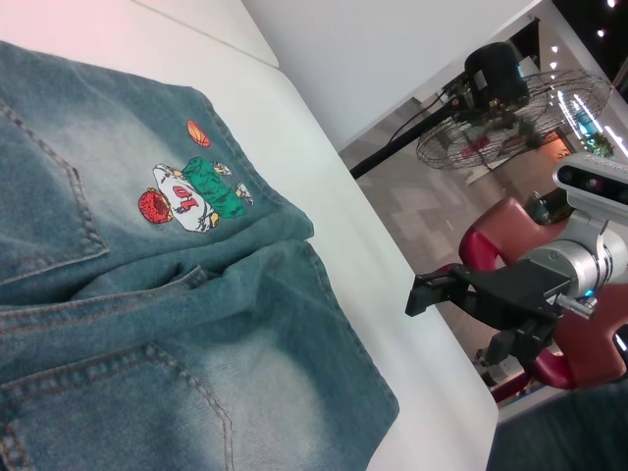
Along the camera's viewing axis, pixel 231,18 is 821 millimetres out.
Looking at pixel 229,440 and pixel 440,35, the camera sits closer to pixel 229,440.
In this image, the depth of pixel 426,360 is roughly 662 millimetres.
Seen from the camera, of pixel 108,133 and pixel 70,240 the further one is pixel 108,133.
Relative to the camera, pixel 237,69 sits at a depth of 718 millimetres.
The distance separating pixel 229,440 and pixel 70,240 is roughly 133 millimetres.
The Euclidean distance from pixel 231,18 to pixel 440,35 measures 290 millimetres.
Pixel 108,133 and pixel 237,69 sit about 352 millimetres from each other.
